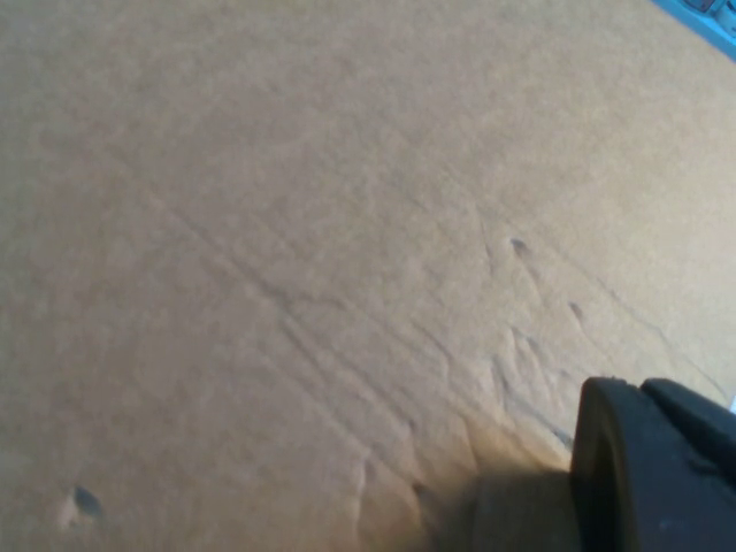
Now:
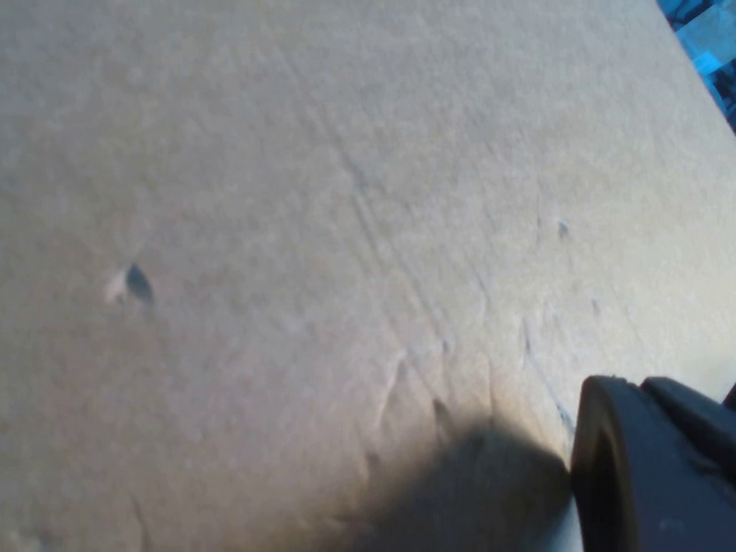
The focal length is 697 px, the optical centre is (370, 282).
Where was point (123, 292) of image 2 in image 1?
[75, 515]
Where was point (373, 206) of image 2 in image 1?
[302, 320]
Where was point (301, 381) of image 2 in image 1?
[266, 526]
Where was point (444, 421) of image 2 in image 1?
[428, 502]
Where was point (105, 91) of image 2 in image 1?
[16, 338]
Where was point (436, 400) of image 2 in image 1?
[414, 484]
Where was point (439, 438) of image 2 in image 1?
[426, 522]
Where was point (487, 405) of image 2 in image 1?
[471, 466]
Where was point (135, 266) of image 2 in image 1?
[79, 487]
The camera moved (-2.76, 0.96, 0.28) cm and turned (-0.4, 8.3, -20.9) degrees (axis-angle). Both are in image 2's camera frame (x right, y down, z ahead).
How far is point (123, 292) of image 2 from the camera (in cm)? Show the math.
Match in image 1: (75, 515)
Lens distortion: small
Corrected for the turn = (75, 515) rotated by (0.4, -8.3, 20.9) degrees = (-121, 380)
Parallax in x = -121 - 123 = -244 px
Pixels from centre = -121 - 370 = -491 px
Depth = (focal length · move right - pixels from centre · move ahead) / parallax = (697 · (-2.76) - (-491) · 0.28) / (-244) = (-1923.72 - (-137.48)) / (-244) = -1786.24 / (-244) = 7.3 cm
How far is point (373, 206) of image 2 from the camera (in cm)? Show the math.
Match in image 1: (302, 320)
Lens distortion: small
Corrected for the turn = (302, 320) rotated by (0.4, -8.3, 20.9) degrees = (192, 270)
Parallax in x = 192 - 373 = -181 px
Pixels from centre = 192 - 370 = -178 px
Depth = (focal length · move right - pixels from centre · move ahead) / parallax = (697 · (-2.76) - (-178) · 0.28) / (-181) = (-1923.72 - (-49.84)) / (-181) = -1873.88 / (-181) = 10.4 cm
